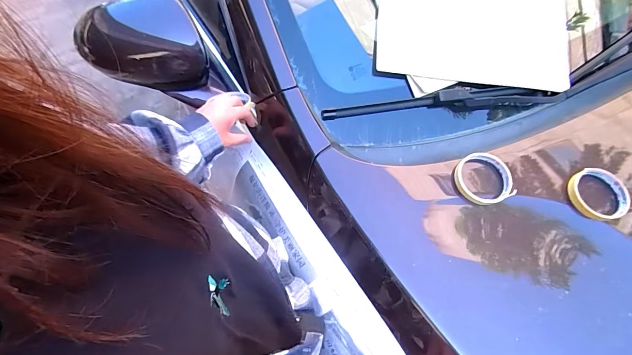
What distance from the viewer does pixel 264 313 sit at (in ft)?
1.02

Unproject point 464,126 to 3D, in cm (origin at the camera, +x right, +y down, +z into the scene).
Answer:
(28.2, -9.6, 59.3)

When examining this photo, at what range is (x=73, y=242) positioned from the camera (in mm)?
143

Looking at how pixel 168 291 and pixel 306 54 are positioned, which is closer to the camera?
pixel 168 291

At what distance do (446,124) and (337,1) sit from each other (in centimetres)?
133.5

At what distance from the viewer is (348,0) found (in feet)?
5.21

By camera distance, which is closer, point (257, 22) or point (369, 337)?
point (369, 337)

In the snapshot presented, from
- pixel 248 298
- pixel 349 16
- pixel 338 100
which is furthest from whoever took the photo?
pixel 349 16

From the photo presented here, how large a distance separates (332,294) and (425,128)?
1.126 feet

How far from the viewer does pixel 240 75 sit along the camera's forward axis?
63.3 centimetres

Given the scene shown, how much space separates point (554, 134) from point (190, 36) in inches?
44.28

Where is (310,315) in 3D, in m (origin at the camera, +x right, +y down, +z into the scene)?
(-0.008, 0.197, 0.447)

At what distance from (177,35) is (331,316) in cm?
59.7

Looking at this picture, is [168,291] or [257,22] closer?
[168,291]

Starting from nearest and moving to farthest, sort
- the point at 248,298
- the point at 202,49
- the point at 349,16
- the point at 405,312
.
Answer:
the point at 248,298
the point at 405,312
the point at 202,49
the point at 349,16

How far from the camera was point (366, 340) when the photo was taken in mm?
486

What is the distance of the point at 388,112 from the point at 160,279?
19.16 inches

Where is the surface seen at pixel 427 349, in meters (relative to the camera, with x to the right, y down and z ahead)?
(0.163, 0.251, 0.457)

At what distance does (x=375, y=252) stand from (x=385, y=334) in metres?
0.13

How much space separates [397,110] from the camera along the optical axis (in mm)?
579

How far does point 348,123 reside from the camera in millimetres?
574

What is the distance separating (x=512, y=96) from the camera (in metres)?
0.59

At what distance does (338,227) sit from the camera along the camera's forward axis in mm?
606
